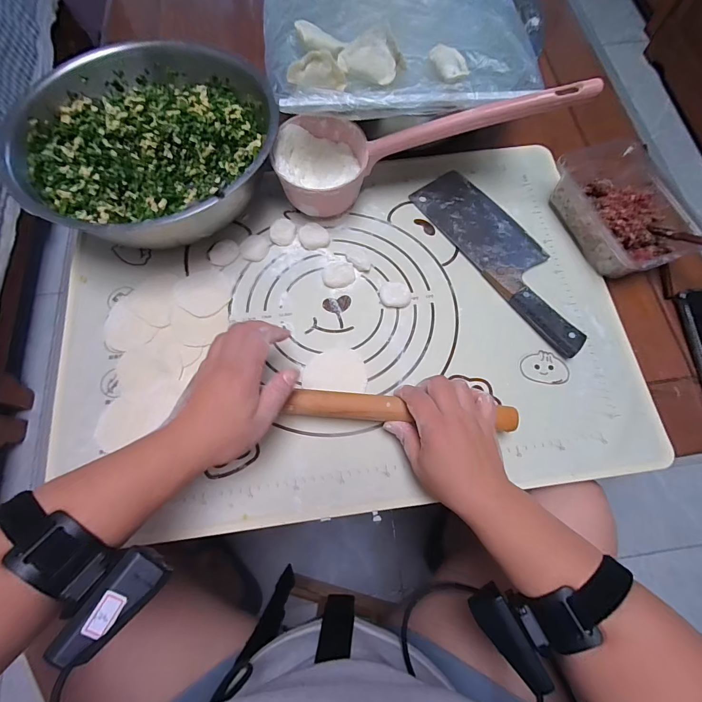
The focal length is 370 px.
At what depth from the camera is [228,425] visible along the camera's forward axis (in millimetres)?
295

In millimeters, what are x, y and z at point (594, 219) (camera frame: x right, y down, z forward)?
(292, -158, 443)

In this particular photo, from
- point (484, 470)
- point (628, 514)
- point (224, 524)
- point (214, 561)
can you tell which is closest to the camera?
point (484, 470)

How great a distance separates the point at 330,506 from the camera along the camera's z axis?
1.248ft

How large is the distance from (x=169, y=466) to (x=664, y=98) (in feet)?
6.134

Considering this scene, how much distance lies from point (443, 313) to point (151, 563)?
37.1 centimetres

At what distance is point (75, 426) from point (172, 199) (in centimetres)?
30.5

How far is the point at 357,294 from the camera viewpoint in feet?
1.506

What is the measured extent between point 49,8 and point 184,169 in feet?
3.874

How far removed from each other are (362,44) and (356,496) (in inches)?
18.88

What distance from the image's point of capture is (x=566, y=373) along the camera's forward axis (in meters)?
0.426

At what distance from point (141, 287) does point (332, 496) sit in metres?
0.343

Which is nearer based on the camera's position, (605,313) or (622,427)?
(622,427)

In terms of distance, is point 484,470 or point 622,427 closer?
point 484,470

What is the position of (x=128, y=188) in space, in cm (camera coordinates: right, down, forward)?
(-29.0, -21.2, 48.0)

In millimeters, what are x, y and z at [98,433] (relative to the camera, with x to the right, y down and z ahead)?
(-274, 90, 401)

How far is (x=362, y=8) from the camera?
1.528 feet

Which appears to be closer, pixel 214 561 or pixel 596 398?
pixel 596 398

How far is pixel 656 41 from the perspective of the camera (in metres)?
1.388

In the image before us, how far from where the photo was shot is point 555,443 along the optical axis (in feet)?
1.313

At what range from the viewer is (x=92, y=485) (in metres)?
0.255

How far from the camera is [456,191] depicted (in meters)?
0.511

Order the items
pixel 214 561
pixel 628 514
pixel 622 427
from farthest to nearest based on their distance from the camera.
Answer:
pixel 628 514 > pixel 214 561 > pixel 622 427
